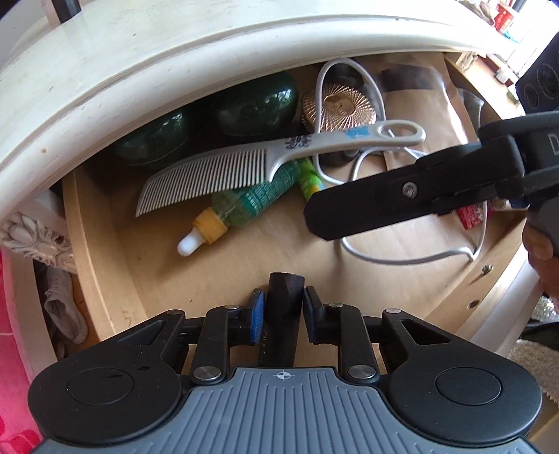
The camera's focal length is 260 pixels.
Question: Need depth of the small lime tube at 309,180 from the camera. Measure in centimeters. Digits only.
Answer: 17

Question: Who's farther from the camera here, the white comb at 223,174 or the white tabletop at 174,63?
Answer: white comb

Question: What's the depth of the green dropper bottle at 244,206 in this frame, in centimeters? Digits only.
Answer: 15

